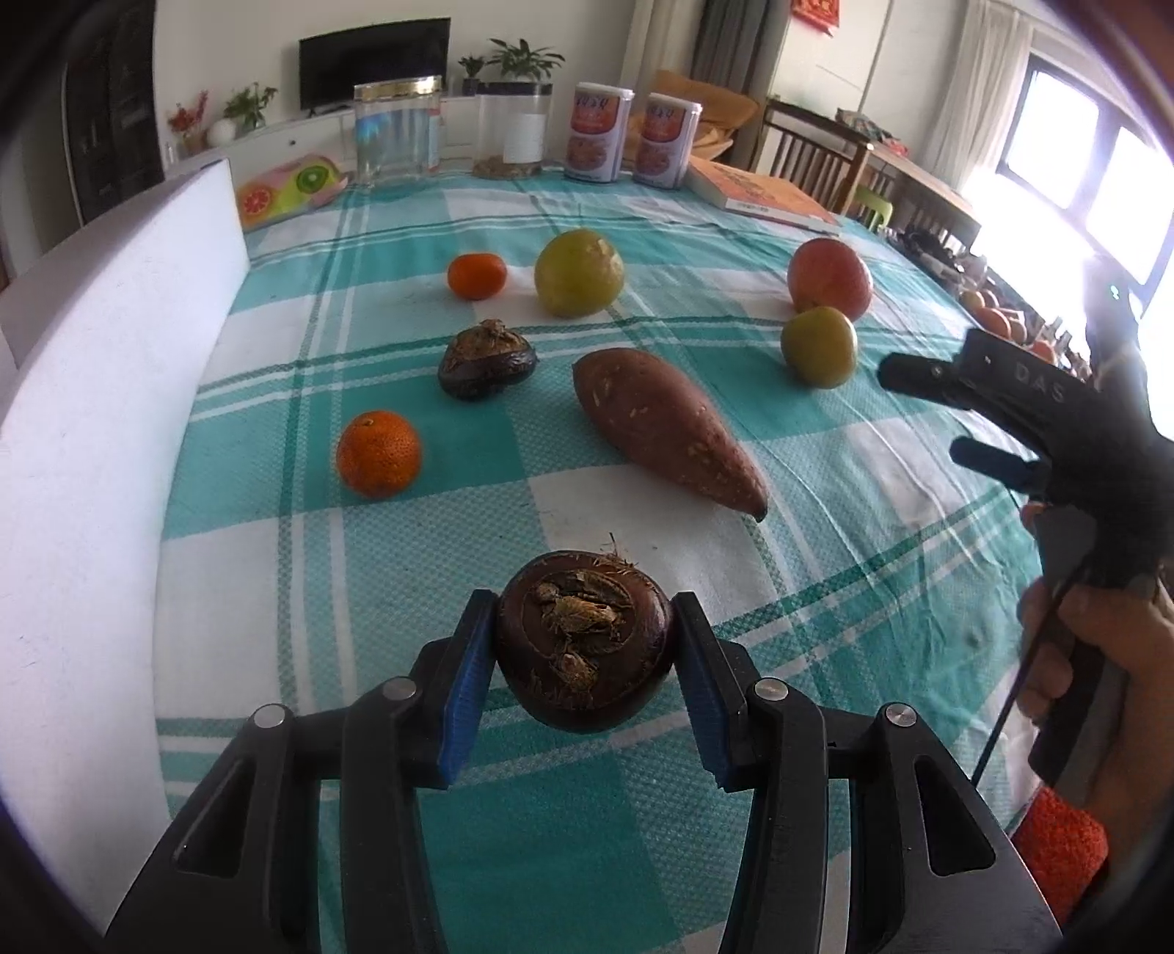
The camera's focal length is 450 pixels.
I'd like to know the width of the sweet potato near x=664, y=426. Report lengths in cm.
Roughly 3.7cm.
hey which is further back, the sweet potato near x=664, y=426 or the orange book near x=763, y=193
The orange book.
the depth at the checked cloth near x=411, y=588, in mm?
Looks like 142mm.
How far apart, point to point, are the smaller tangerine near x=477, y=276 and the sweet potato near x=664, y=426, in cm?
Approximately 14.8cm.
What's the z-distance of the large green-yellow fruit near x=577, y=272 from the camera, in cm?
The large green-yellow fruit near x=577, y=272 sits about 21.7cm away.
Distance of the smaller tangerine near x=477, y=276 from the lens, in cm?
Approximately 23.2cm.
